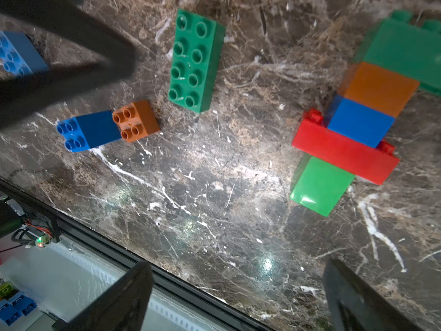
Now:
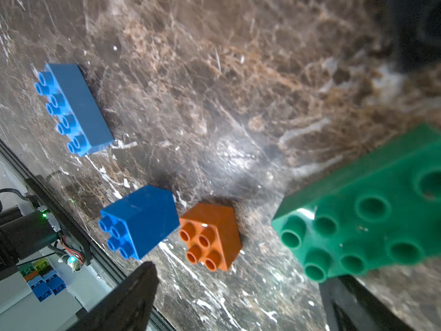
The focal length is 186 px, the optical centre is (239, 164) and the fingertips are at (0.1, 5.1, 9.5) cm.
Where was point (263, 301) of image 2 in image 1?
[183, 167]
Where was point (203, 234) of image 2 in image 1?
[127, 109]
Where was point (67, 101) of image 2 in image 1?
[21, 57]
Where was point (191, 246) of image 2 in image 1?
[125, 129]
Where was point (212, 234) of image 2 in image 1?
[132, 110]
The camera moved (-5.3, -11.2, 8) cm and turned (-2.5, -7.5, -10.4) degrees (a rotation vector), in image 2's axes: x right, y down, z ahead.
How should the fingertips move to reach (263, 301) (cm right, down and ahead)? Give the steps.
In image 1: (183, 167)
Lens distortion: small
Without the rotation = (183, 167) rotated by (2.5, 7.5, 10.4) degrees = (210, 151)
Disparity in y = 151 - 301 = -150 px
Pixels from centre = 151 - 164 = -13 px
Depth = (focal length * move down - pixels from centre * move ahead) / disparity = (186 * (-11.2) - (-13) * 8) / (-150) = (-2083.2 - (-104)) / (-150) = -1979.2 / (-150) = 13.2 cm
Right of the camera ~ 1.7 cm
Down from the camera ~ 9.1 cm
Offset = (right, down, depth) - fingertips = (1.7, 9.1, 13.2) - (0.1, 5.1, 9.5) = (1.6, 4.0, 3.7) cm
Would closing now pinch that exact spot? no
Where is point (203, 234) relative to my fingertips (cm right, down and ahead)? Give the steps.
In image 1: (127, 109)
Lens distortion: small
Without the rotation = (127, 109) rotated by (2.5, 7.5, 10.4) degrees = (168, 87)
Disparity in y = 87 - 234 = -147 px
Pixels from centre = 87 - 164 = -77 px
Depth = (focal length * move down - pixels from centre * move ahead) / disparity = (186 * (-11.2) - (-77) * 8) / (-147) = (-2083.2 - (-616)) / (-147) = -1467.2 / (-147) = 10.0 cm
Right of the camera ~ -1.9 cm
Down from the camera ~ 3.5 cm
Offset = (right, down, depth) - fingertips = (-1.9, 3.5, 10.0) - (0.1, 5.1, 9.5) = (-2.0, -1.6, 0.5) cm
Would closing now pinch that exact spot? maybe
